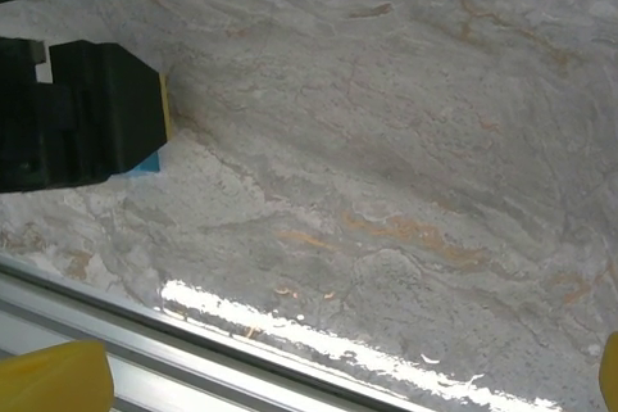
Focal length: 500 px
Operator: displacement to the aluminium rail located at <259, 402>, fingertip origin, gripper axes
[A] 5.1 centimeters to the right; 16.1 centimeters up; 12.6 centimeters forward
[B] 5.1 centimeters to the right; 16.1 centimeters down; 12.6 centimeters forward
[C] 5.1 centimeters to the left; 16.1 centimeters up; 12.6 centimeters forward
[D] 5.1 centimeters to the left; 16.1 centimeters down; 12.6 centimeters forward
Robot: D
